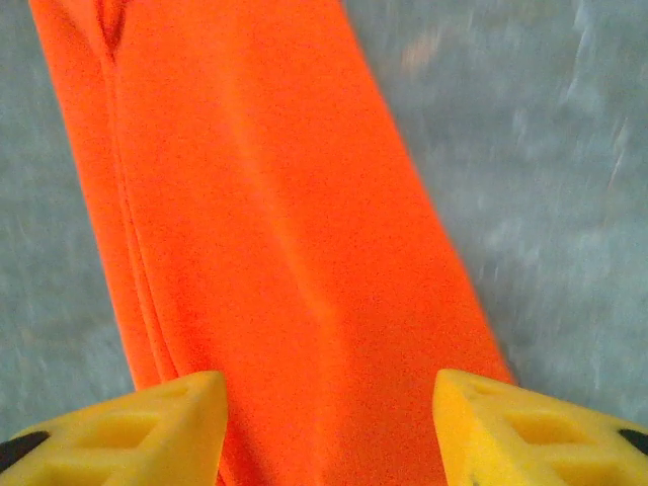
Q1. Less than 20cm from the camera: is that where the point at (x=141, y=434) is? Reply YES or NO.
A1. YES

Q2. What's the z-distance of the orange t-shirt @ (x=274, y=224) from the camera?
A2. around 18.0cm

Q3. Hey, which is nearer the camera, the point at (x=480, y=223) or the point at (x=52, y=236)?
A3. the point at (x=480, y=223)

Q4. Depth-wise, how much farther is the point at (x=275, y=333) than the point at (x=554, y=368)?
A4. around 3.6cm

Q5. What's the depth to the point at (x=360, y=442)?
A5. around 15.5cm

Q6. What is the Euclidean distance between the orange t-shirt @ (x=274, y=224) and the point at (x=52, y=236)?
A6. around 15.5cm

